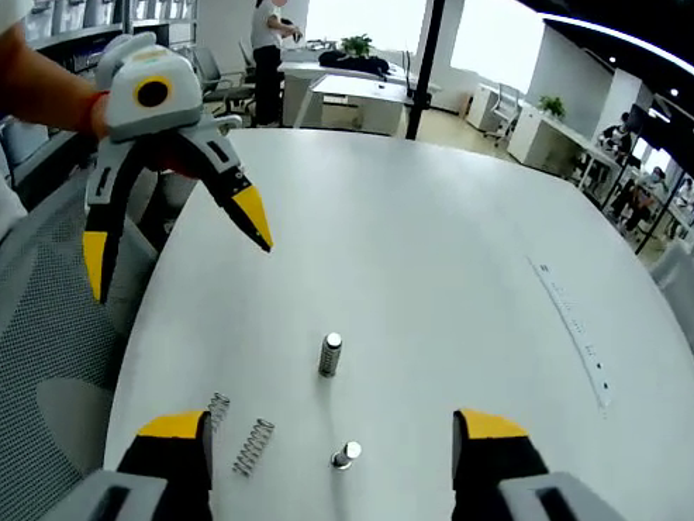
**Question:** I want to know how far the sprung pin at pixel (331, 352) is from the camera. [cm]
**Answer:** 23.0 cm

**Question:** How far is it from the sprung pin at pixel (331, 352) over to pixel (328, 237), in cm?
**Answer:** 20.4 cm

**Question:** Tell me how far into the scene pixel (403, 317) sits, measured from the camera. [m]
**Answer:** 0.322 m

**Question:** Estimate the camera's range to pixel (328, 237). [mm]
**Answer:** 404 mm

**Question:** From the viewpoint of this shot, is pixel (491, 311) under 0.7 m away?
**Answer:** Yes

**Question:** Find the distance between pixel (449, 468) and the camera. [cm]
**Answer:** 20.3 cm

